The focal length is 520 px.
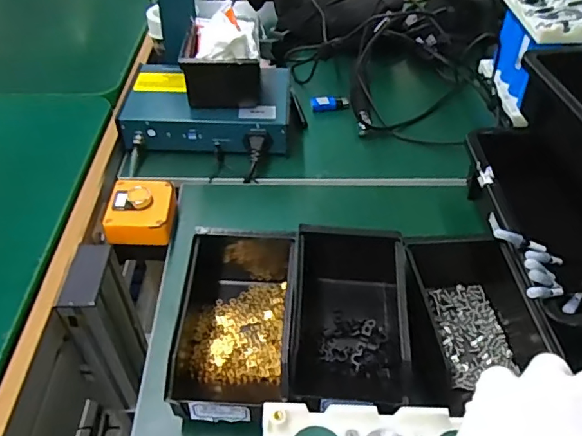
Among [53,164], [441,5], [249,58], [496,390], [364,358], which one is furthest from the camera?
[441,5]

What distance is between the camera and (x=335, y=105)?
2.682ft

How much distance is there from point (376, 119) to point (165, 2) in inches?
14.80

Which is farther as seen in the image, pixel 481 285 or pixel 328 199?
pixel 328 199

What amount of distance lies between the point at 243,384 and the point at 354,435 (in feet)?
0.631

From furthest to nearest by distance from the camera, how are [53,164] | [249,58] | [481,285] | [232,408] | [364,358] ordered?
[53,164], [249,58], [481,285], [364,358], [232,408]

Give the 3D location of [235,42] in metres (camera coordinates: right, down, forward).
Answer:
(-0.073, -0.232, 0.679)

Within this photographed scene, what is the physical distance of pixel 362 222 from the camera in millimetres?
651

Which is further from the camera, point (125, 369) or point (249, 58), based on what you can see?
point (249, 58)

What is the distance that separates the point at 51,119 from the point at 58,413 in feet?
1.501

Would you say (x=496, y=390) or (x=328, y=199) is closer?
(x=496, y=390)

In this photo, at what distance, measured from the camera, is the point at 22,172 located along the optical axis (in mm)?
757

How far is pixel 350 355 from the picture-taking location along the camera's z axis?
0.503 metres

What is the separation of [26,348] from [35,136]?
421mm

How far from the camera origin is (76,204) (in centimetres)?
60.2

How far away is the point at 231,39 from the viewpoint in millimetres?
678

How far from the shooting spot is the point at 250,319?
53.3 centimetres

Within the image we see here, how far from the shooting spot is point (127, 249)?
60.3cm

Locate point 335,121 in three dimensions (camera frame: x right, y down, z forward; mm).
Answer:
(69, -149, 800)

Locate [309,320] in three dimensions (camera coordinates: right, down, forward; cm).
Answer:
(2.0, 10.6, 53.4)

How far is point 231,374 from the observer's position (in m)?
0.489

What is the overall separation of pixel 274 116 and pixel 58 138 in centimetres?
34.7

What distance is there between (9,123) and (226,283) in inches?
18.27
